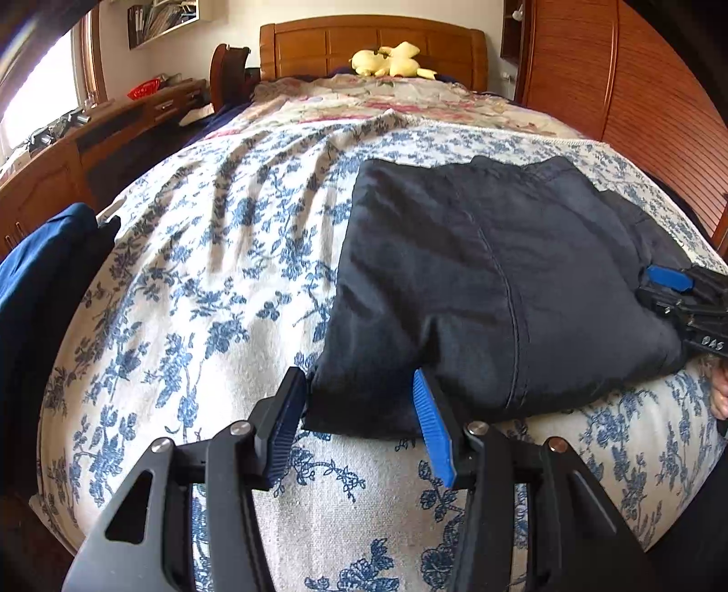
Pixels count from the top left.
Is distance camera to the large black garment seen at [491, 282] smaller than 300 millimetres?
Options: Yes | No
Yes
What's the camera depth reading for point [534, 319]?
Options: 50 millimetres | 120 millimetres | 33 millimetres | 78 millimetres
120 millimetres
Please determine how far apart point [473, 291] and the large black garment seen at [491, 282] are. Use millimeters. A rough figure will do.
14 millimetres.
